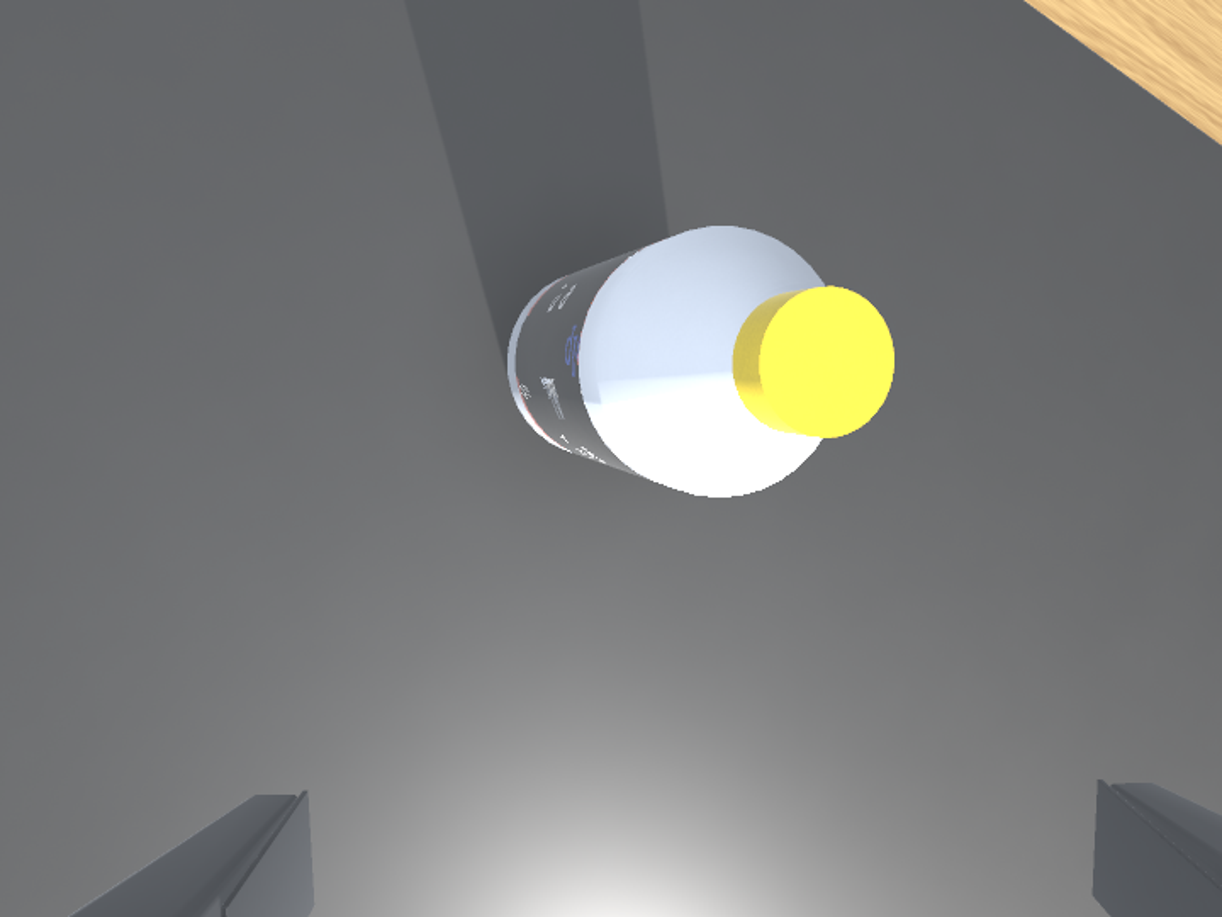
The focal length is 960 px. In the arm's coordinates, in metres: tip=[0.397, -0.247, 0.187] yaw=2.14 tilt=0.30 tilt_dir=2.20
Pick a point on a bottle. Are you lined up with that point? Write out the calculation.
Bottle: pixel (700, 362)
Spot straight below the gripper: (459, 536)
Gap right in the picture ≈ 0.034 m
Gap up in the picture ≈ 0.061 m
Picture right, in the arm's axes = (cos(yaw), sin(yaw)) = (cos(2.14), sin(2.14)) = (-0.539, 0.842)
Picture up, in the arm's axes = (-sin(yaw), cos(yaw)) = (-0.842, -0.539)
Move = gap right × picture right + gap up × picture up = 0.034 × (-0.539, 0.842) + 0.061 × (-0.842, -0.539) = (-0.070, -0.004) m
New position = tip + move = (0.397, -0.247) + (-0.070, -0.004) = (0.327, -0.251) m
Length of the move = √((-0.070)² + (-0.004)²) = 0.070 m
Lined up (within 0.02 m)? 0.070 ≥ 0.02, so no
